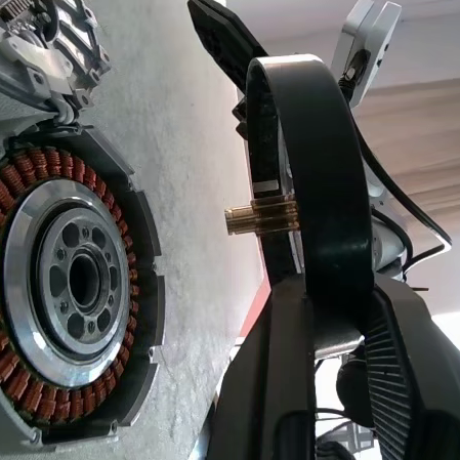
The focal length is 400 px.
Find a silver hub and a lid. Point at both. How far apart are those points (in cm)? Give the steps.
Silver hub: at (67, 284), depth ≈ 11.3 cm
Lid: at (35, 50), depth ≈ 10.9 cm
Offset in the image plane ≈ 6.5 cm
Depth offset = 11.3 − 10.9 = 0.4 cm
Distance = √(offset in the image plane² + depth offset²) = √(6.5² + 0.4²) = 6.5 cm
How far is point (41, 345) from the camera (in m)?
0.10
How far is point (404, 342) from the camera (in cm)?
6.8
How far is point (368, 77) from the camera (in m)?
0.23
